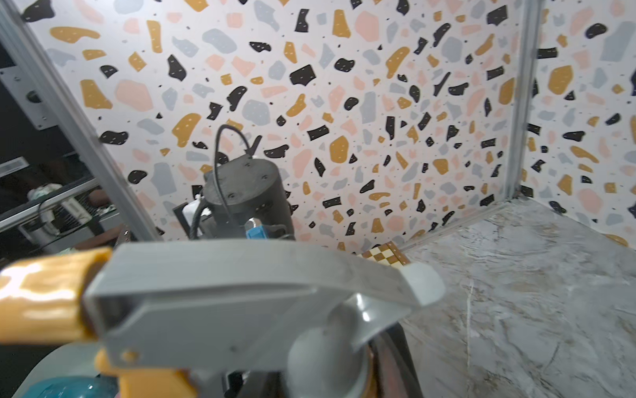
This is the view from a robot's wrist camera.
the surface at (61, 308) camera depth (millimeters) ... 44
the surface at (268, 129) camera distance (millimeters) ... 614
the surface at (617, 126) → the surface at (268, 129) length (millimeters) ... 768
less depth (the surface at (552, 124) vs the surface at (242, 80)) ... surface at (242, 80)
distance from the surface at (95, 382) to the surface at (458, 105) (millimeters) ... 1004
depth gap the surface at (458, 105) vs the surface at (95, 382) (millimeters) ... 164
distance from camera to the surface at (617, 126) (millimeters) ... 548
